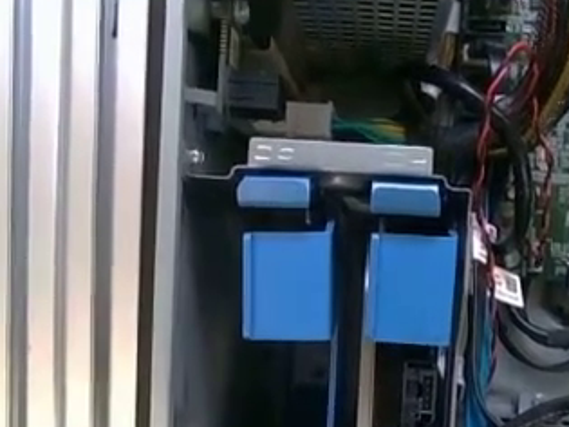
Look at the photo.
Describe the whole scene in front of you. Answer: You are looking into an open computer case, with a metal bracket in the middle holding two bright blue plastic parts side by side. Cables in black, red and other colours run down the right side, near part of a green circuit board. A ridged, pale metallic surface fills the left side.
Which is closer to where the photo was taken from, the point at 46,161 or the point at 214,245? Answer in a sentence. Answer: Of the point at 46,161 and the point at 214,245, the camera is closer to the point at 214,245.
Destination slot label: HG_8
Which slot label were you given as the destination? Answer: HG_8
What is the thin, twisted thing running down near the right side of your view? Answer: It is a red and black twisted pair of wires.
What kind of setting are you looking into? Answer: The inside of an open computer case
